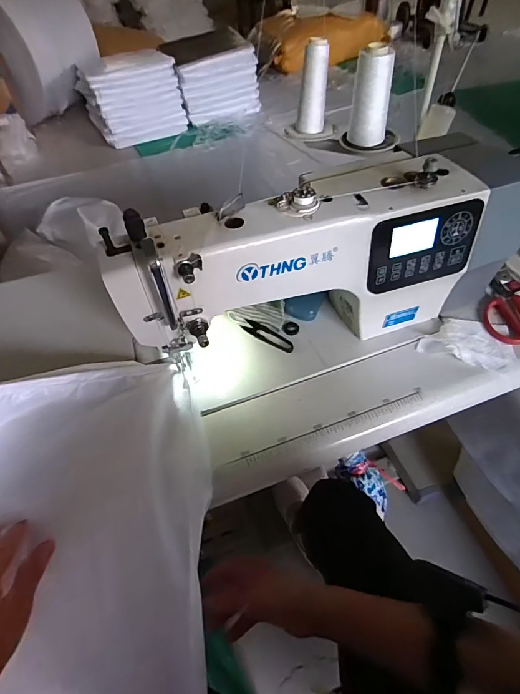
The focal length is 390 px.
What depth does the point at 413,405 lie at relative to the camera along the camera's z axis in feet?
1.781

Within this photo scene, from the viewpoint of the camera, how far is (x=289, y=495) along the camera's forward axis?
109.0 cm

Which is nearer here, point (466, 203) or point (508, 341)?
point (466, 203)

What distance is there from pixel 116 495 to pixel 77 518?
1.80 inches

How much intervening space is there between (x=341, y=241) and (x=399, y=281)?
0.373 feet

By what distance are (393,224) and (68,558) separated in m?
0.522

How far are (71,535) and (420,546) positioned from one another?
103.1cm

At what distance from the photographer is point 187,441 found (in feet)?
1.644

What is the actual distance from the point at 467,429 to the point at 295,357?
1.783ft

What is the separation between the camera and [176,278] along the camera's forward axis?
41.5 cm

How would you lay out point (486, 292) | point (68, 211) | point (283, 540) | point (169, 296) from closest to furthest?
point (169, 296)
point (486, 292)
point (283, 540)
point (68, 211)

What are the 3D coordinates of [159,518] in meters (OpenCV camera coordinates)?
(-0.116, 0.197, 0.453)

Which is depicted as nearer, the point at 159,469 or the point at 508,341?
the point at 159,469

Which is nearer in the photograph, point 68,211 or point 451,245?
point 451,245

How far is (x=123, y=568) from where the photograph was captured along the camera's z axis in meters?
0.426

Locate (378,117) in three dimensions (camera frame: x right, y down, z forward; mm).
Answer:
(240, -467, 768)

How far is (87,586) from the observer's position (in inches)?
16.48

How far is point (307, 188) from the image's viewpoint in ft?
1.435

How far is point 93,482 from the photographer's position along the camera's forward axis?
0.480 m

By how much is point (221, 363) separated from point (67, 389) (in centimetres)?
21.7

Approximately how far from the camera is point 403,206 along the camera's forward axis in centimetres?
44.7

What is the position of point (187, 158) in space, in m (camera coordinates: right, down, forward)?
(-0.499, -1.302, 2.630)

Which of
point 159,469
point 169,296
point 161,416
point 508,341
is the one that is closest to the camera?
point 169,296
